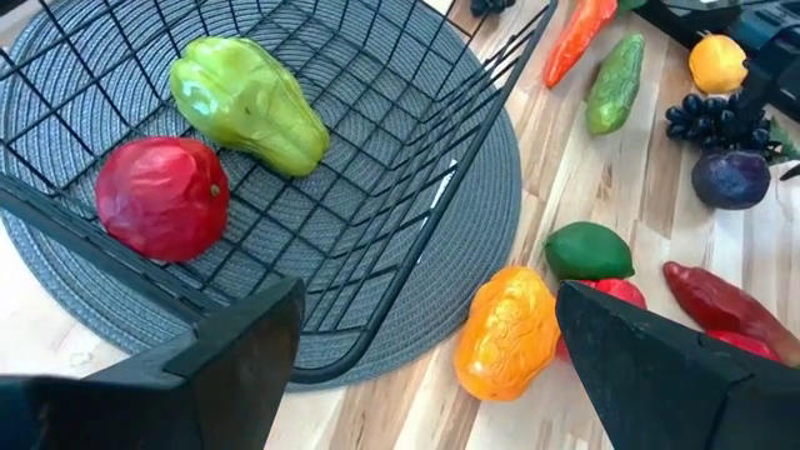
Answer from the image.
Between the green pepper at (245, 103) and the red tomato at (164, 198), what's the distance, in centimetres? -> about 7.5 centimetres
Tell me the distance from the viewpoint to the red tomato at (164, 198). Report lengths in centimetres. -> about 20.0 centimetres
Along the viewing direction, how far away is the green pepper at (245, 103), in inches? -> about 9.4 inches
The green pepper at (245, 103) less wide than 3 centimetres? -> no
